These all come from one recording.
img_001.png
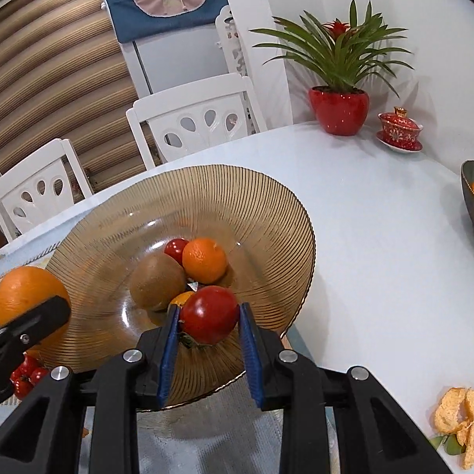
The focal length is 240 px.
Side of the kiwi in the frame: left.
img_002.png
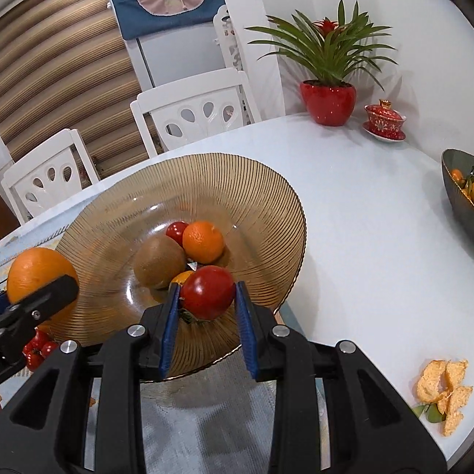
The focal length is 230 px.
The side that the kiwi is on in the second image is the left.
